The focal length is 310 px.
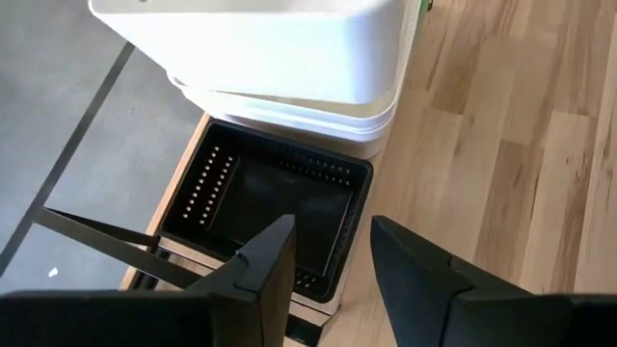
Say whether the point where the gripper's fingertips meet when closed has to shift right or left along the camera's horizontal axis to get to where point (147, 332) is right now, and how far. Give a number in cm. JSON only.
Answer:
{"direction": "left", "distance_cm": 2.8}

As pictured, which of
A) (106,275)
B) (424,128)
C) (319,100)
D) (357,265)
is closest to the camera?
(319,100)

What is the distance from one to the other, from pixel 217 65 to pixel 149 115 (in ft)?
4.921

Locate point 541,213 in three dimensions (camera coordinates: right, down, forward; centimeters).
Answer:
(23.3, 3.7, 31.3)

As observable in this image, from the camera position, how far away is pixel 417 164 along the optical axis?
0.351 metres

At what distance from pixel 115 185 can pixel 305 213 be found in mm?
1427

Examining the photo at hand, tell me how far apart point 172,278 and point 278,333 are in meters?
0.146

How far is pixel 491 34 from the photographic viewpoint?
0.385 m

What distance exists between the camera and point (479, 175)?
0.335 metres

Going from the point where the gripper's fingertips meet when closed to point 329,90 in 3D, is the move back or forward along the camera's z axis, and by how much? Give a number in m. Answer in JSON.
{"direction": "forward", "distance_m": 0.104}

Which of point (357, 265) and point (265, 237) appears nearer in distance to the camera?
point (265, 237)

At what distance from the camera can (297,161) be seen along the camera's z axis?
0.977 ft

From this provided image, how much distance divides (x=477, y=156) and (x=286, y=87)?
0.236 meters

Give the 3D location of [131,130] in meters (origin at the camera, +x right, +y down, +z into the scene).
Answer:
(-0.874, -0.224, 1.512)

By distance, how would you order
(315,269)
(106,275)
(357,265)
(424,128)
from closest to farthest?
1. (315,269)
2. (357,265)
3. (424,128)
4. (106,275)

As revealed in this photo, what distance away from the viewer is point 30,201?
1494 mm

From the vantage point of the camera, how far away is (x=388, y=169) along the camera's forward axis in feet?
1.170

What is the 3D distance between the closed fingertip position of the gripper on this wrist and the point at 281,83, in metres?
0.144

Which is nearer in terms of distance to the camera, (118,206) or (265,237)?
(265,237)

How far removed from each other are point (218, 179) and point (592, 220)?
1.217ft

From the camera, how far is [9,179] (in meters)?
1.560

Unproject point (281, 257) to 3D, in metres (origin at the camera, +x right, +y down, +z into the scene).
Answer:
(-0.007, 0.019, 0.074)

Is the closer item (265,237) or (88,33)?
(265,237)

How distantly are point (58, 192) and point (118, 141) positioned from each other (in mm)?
368

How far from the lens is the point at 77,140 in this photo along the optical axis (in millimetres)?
1556

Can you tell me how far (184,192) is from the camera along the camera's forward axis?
279 mm

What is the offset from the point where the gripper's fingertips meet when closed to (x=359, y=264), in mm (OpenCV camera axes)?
(41, 74, 221)
